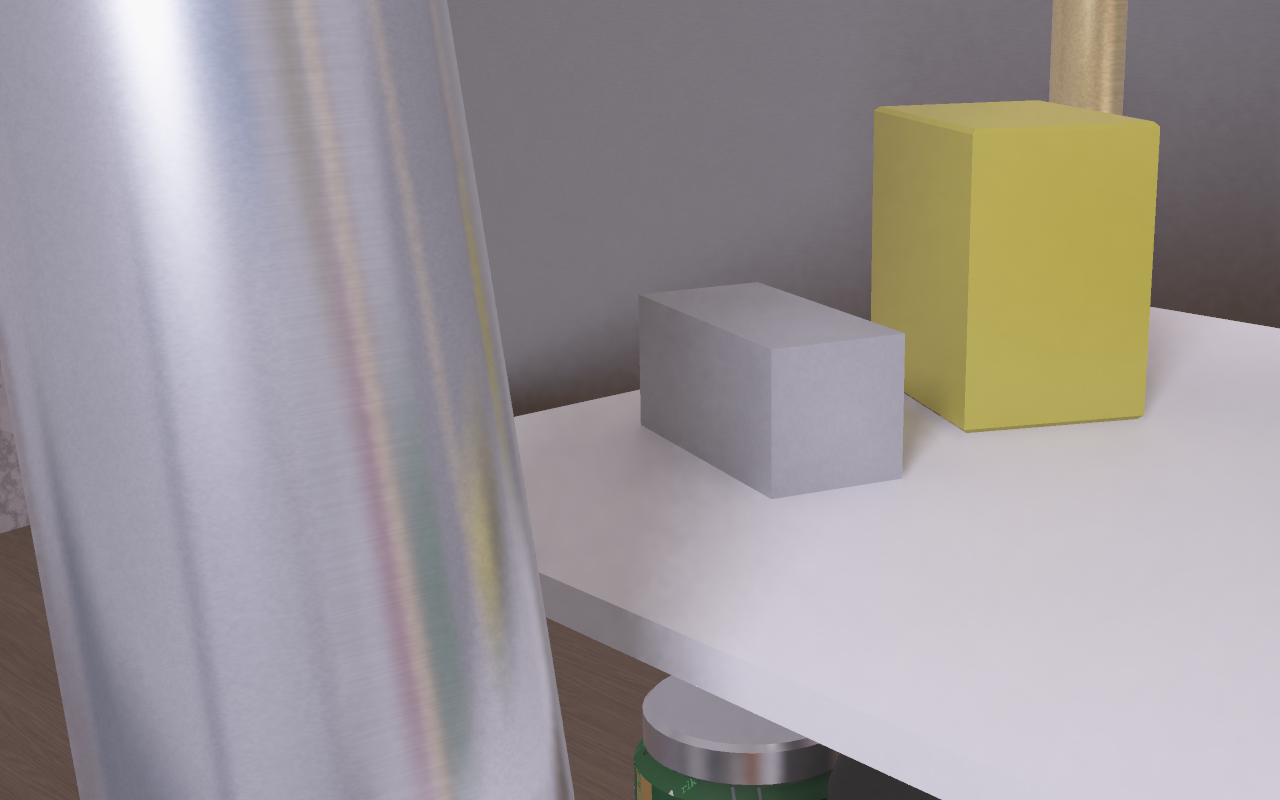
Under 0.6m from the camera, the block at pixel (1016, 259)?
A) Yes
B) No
A)
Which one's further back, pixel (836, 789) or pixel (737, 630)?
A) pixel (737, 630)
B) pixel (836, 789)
B)
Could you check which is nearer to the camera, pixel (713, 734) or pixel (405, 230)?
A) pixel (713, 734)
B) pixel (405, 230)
B)
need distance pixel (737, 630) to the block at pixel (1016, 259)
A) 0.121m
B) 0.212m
A)
